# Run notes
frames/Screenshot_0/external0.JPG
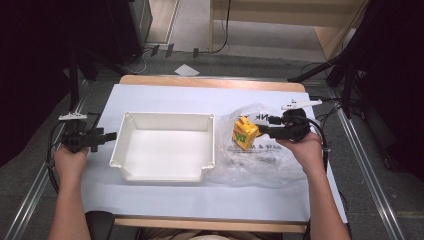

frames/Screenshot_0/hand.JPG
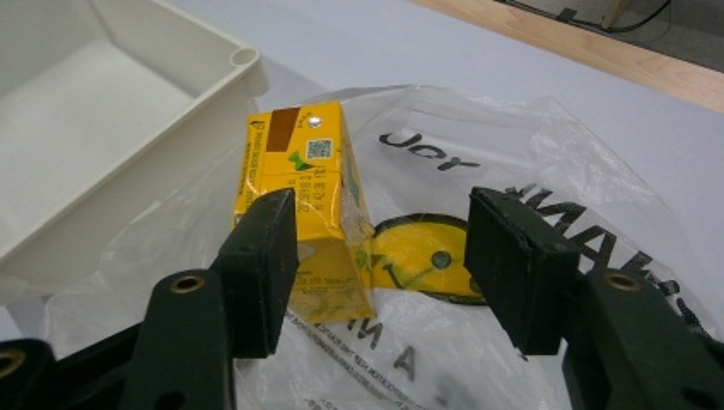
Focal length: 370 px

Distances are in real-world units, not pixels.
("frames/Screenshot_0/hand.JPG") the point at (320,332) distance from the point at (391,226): 8 cm.
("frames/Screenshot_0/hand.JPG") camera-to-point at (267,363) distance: 20 cm.
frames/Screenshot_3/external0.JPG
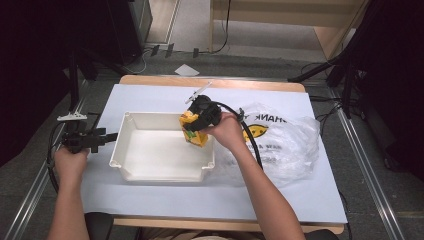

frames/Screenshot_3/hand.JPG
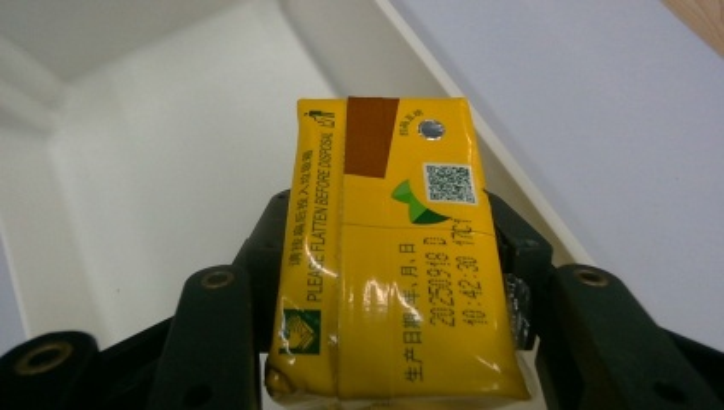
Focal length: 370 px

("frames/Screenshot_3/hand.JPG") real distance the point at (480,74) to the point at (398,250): 19 cm.
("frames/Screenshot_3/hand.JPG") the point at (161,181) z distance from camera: 21 cm.
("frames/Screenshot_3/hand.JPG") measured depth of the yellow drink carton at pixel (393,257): 8 cm.
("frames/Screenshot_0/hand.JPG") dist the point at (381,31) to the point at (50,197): 31 cm.
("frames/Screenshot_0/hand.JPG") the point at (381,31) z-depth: 35 cm.
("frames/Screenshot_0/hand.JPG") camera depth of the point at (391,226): 24 cm.
